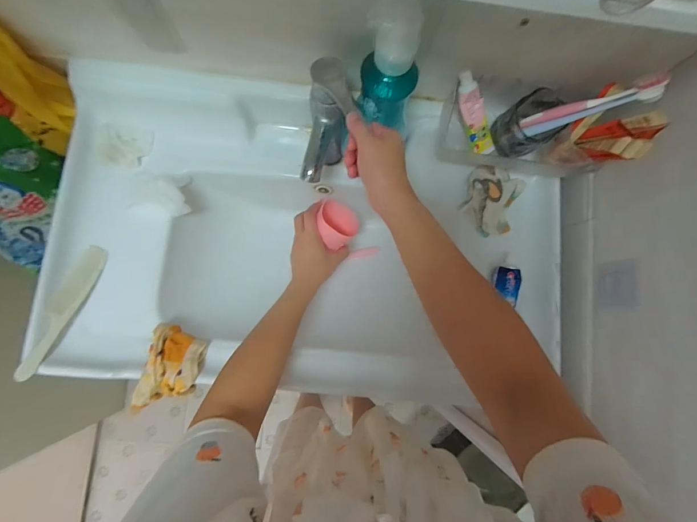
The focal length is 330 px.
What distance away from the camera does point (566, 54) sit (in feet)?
1.471

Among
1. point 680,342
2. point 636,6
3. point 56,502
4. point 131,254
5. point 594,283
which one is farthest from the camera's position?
point 56,502

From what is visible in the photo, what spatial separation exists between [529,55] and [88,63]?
0.662 metres

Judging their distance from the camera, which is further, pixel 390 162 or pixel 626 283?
pixel 626 283

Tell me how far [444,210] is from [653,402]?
0.383m

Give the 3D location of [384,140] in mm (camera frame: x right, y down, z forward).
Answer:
(39, -130, 358)

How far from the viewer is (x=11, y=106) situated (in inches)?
19.14

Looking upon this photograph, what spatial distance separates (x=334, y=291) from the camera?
62.4cm

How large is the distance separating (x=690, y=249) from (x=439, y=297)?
307 mm

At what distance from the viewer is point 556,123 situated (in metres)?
0.465

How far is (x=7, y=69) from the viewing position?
0.471 meters

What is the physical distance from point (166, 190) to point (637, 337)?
71.8cm

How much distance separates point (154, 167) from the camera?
56.9 cm

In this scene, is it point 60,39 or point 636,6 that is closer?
point 636,6

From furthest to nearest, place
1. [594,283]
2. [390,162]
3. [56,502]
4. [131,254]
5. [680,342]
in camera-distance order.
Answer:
[56,502] > [131,254] > [594,283] > [680,342] > [390,162]

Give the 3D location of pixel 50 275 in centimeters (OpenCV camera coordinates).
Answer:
(-44.7, 2.2, 48.9)

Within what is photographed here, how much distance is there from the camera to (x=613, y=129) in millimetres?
453

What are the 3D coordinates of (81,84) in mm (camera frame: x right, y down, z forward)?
(-421, -277, 520)

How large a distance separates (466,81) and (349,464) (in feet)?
1.933

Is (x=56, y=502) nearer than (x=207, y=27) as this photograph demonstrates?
No

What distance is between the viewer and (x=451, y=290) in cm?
32.8

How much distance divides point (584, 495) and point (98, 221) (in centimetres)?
68.0

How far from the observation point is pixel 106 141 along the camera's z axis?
54.5cm
